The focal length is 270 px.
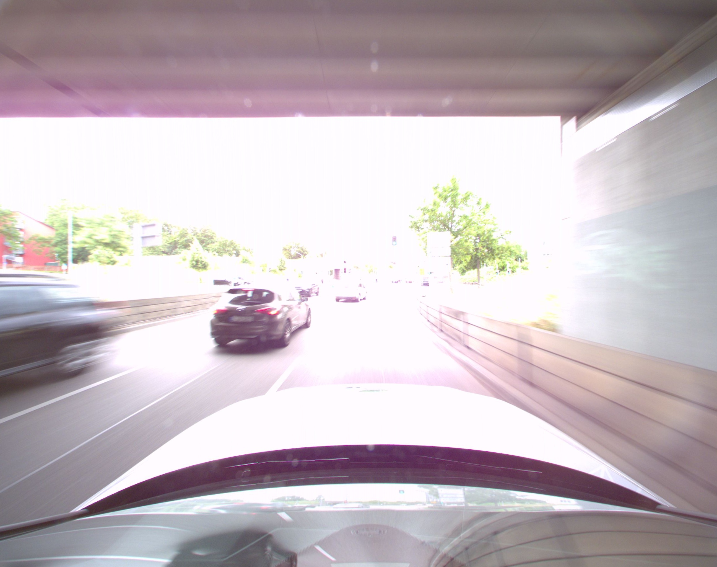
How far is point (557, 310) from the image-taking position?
6329 mm

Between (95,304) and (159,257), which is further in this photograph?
(159,257)

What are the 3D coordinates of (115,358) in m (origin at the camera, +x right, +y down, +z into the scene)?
(-4.69, 1.43, 5.07)

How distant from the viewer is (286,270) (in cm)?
6593

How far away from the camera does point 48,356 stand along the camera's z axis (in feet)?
13.4

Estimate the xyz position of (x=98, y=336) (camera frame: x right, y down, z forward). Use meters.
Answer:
(-4.79, 0.97, 4.85)

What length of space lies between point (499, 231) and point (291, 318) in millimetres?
30549

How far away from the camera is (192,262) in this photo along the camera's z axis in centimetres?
5026

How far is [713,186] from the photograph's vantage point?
11.6ft

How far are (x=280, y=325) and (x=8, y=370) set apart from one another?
149 inches

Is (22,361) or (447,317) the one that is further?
(447,317)

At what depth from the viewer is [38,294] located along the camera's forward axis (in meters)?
4.15

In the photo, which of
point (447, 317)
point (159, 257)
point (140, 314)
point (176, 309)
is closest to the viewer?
point (447, 317)

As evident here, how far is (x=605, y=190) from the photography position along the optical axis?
5090 millimetres

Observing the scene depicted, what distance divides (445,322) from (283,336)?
4326 millimetres

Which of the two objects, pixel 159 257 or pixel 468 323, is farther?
pixel 159 257

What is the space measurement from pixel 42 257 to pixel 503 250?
95.3 metres

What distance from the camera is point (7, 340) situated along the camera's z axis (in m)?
3.53

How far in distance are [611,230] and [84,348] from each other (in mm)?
9607

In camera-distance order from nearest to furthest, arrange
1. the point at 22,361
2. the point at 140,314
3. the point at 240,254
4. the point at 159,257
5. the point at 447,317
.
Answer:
1. the point at 22,361
2. the point at 447,317
3. the point at 140,314
4. the point at 159,257
5. the point at 240,254

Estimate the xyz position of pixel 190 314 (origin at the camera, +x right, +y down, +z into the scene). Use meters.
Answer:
(-7.40, 1.37, 11.48)

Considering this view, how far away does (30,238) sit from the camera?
5688 cm

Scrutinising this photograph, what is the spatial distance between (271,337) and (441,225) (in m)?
24.2
